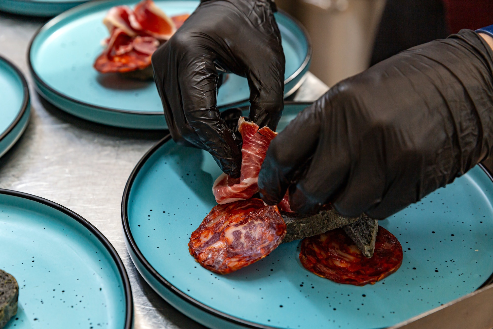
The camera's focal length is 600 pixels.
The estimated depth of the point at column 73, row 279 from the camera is 42.1 centimeters.
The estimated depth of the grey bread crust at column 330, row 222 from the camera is 43.9 centimeters.
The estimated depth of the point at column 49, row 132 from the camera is 57.4 centimeters.
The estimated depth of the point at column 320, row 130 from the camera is 39.6 centimeters.
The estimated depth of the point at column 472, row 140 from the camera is 40.3 centimeters.
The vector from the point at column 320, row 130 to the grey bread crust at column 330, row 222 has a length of 7.9 centimeters.
